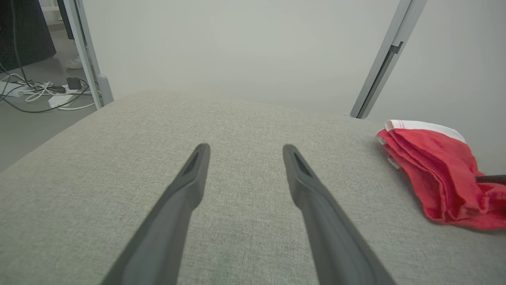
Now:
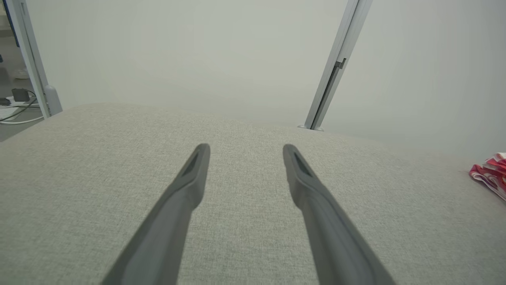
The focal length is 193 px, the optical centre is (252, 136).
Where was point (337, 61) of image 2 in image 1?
[392, 45]
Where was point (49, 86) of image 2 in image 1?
[101, 75]
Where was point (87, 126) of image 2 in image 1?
[148, 112]
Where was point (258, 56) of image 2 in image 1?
[304, 41]
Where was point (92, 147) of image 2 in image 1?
[157, 132]
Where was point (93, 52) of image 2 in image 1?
[141, 41]
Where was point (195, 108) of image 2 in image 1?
[235, 96]
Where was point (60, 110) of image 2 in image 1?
[110, 98]
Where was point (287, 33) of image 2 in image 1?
[337, 15]
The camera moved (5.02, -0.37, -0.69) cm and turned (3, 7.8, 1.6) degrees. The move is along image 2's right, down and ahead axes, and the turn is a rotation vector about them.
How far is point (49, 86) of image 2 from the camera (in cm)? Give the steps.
Match in image 1: (101, 75)
Lens distortion: too large to triangulate
Depth by eye ~ 69.6 cm
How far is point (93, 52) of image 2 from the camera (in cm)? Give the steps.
Match in image 1: (141, 41)
Lens distortion: too large to triangulate
Depth by eye ~ 63.4 cm
